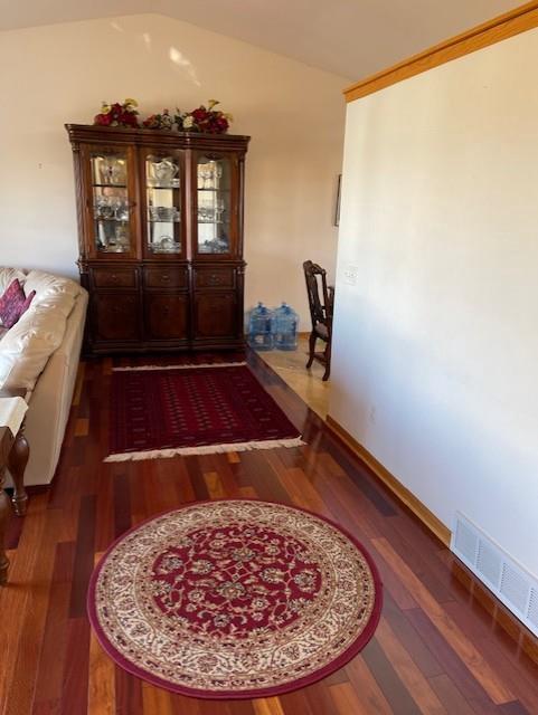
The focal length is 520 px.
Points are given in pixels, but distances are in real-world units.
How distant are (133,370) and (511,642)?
3.61 m

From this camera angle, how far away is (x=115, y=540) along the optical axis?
2328mm

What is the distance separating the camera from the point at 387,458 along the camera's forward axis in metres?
2.92

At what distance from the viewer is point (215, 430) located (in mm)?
3471

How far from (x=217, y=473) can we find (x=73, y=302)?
169cm

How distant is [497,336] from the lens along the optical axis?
203cm

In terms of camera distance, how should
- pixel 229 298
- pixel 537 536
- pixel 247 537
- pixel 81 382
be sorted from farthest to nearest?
pixel 229 298 → pixel 81 382 → pixel 247 537 → pixel 537 536

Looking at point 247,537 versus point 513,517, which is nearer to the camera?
point 513,517

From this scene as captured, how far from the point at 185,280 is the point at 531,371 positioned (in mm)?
3738

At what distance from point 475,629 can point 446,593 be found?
0.18m

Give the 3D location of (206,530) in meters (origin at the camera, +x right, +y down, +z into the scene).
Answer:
(-0.29, 0.80, 2.42)

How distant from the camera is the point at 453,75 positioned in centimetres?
221

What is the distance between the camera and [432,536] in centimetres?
243

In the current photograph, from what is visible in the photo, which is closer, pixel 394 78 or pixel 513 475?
pixel 513 475

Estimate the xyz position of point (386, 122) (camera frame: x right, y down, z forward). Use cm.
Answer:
(61, -123, 274)

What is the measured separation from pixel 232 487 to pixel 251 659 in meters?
1.13

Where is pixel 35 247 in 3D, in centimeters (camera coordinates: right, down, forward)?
(-225, -106, 506)

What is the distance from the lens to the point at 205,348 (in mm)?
5305

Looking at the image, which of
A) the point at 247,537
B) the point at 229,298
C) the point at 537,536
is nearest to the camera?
the point at 537,536

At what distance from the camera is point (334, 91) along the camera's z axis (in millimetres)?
5512

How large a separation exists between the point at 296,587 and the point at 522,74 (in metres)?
2.08

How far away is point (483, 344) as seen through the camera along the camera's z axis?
6.91ft

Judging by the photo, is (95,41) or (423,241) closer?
(423,241)
